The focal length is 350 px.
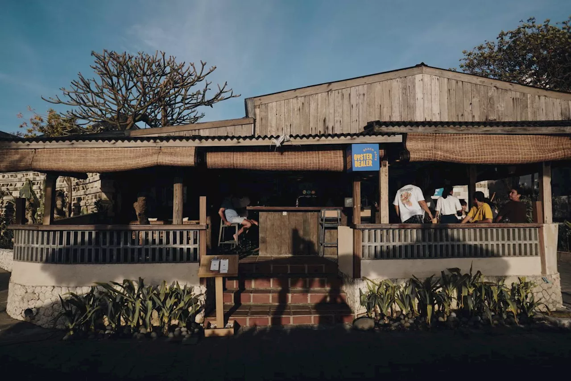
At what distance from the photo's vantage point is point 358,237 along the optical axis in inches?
241

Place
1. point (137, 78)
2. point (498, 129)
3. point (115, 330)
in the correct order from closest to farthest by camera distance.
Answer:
point (115, 330) < point (498, 129) < point (137, 78)

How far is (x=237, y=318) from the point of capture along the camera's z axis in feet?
18.6

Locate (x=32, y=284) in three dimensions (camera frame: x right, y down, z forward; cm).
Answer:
(-439, 163, 611)

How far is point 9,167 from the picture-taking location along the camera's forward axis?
20.1 feet

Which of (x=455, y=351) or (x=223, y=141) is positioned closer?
(x=455, y=351)

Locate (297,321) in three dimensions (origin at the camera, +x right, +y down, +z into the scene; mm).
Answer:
(193, 2131, 5742)

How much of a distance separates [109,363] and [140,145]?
3517 millimetres

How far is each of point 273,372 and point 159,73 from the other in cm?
2110

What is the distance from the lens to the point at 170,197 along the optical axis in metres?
11.7

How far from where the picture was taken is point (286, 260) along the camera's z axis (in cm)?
796

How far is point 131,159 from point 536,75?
2004cm

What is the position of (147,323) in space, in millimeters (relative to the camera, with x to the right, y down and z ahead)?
(-2094, 2009, 5340)

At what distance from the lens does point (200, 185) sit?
967 centimetres

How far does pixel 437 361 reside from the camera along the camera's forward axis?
4312 millimetres

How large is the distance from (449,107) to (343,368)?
6394 millimetres

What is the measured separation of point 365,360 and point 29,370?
4033 mm

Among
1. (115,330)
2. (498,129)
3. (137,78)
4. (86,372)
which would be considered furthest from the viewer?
(137,78)

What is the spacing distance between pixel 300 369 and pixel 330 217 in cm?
513

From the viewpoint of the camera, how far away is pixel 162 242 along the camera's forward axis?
6.36m

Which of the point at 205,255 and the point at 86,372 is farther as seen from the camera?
the point at 205,255

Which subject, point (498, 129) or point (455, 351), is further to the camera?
point (498, 129)

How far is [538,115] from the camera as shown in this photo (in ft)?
26.8
